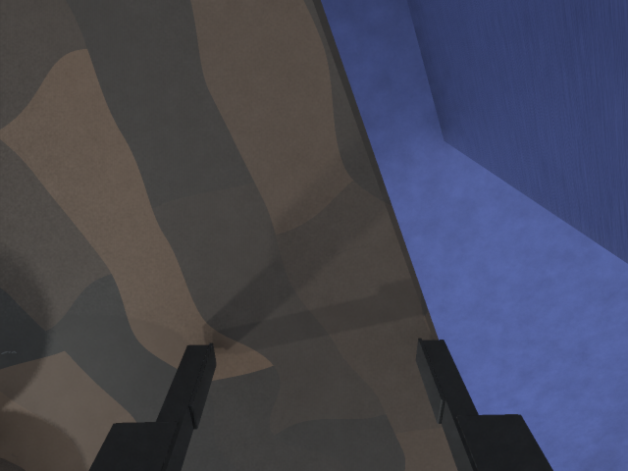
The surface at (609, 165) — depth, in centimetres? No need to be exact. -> 39 centimetres
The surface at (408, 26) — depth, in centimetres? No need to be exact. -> 87 centimetres
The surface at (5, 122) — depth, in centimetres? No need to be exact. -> 11 centimetres
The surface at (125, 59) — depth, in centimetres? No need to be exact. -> 10 centimetres
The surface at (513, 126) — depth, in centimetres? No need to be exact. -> 57 centimetres
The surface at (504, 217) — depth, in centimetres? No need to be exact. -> 107 centimetres
